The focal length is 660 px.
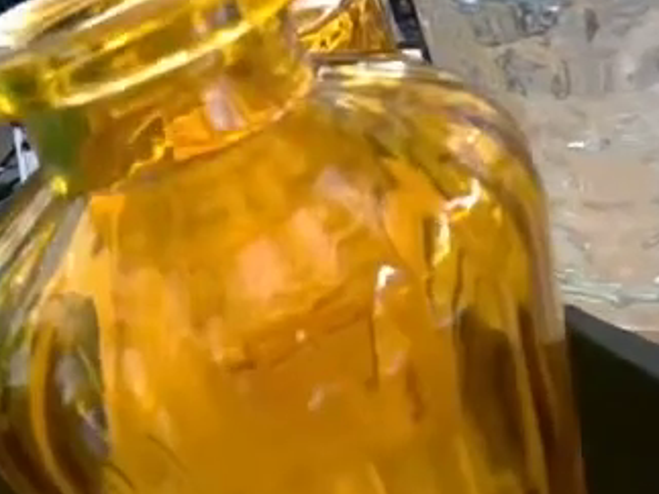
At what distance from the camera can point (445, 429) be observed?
7.7cm

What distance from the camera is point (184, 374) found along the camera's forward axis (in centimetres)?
6.8

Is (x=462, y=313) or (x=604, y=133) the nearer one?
(x=462, y=313)

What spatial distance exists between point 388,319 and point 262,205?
0.018 metres

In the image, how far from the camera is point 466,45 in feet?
0.392

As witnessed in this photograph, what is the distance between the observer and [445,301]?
74 mm

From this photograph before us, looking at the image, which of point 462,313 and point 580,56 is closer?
point 462,313

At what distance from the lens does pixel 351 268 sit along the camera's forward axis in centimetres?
7.2

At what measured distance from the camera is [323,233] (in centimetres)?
7.2

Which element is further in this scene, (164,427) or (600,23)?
(600,23)

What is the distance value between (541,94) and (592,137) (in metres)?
0.011

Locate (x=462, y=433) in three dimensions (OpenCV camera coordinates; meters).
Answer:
(0.015, 0.021, 0.079)

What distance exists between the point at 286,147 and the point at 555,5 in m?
0.056

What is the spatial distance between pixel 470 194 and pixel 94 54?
43 mm

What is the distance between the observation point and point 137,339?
6.8 cm

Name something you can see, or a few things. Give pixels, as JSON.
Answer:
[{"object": "round amber-yellow glass vase", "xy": [256, 299]}]

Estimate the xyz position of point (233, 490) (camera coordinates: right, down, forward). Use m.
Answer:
(-0.011, 0.027, 0.072)

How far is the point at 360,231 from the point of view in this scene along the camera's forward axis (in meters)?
0.073
